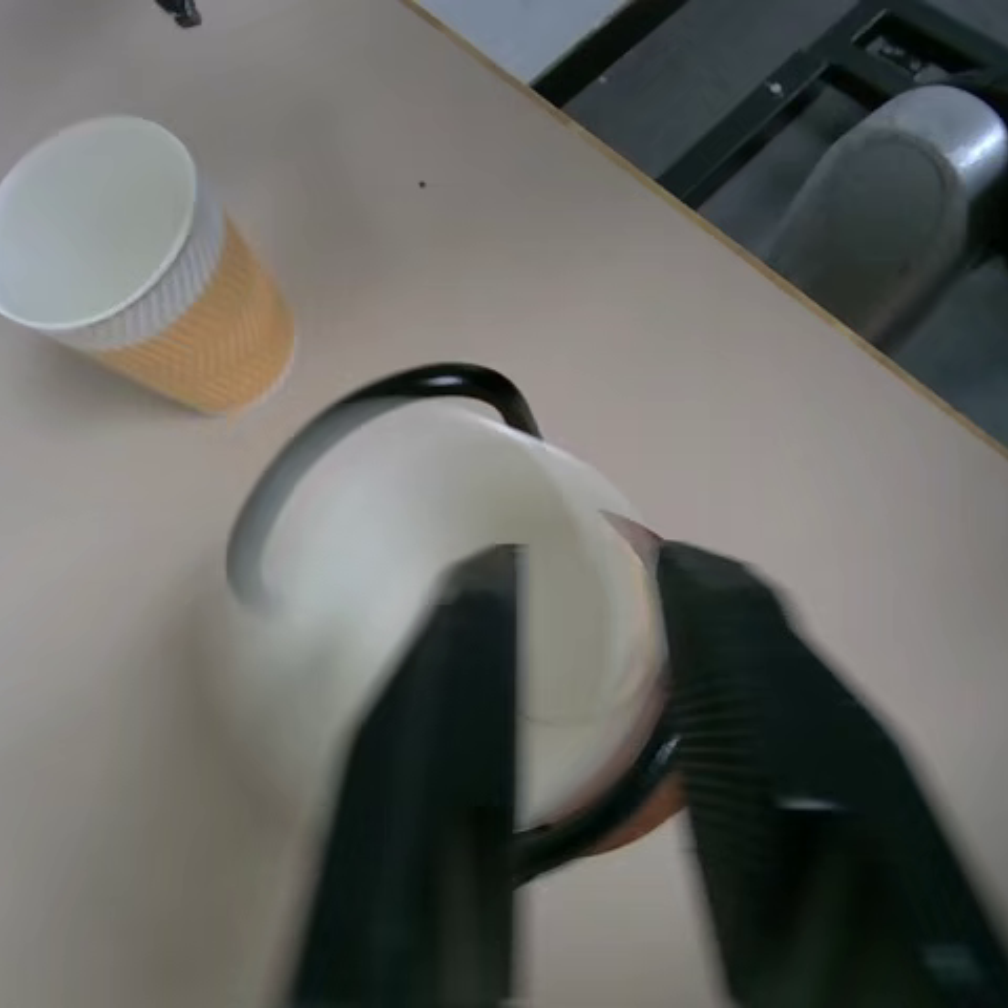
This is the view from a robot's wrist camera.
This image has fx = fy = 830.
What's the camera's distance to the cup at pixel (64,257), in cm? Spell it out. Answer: Twenty-five centimetres.
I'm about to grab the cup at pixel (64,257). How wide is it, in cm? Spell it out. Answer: Six centimetres.
